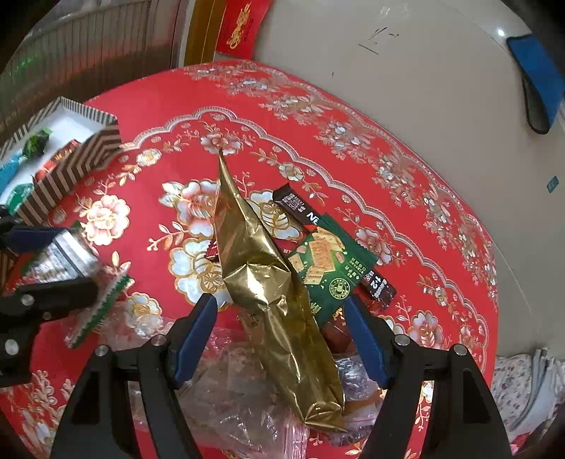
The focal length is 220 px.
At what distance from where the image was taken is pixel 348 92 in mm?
412

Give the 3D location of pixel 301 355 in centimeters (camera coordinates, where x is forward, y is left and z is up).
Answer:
(9.1, -1.0, -5.5)

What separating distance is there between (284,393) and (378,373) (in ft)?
0.157

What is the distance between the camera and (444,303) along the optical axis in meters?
0.203

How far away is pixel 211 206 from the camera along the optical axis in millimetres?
176

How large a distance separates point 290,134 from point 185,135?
0.446 feet

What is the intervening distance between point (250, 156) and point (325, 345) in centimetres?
19.7

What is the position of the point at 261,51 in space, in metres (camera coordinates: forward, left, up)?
(0.431, 0.052, 0.512)

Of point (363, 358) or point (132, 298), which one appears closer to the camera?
point (363, 358)

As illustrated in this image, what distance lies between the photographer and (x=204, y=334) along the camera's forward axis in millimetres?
90

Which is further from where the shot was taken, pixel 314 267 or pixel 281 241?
pixel 281 241

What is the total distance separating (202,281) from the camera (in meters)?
0.144

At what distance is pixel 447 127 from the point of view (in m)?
0.325

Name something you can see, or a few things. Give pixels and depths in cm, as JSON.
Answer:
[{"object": "green cracker packet", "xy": [325, 261], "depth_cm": 14.1}, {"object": "dark chocolate bar", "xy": [296, 207], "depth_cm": 19.3}, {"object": "long gold foil pouch", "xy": [268, 293], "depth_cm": 10.5}]

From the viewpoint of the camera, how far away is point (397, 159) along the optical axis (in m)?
0.345

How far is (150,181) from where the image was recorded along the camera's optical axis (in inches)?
6.70

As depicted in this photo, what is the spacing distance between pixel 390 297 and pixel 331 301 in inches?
3.32

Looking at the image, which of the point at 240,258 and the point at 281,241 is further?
the point at 281,241
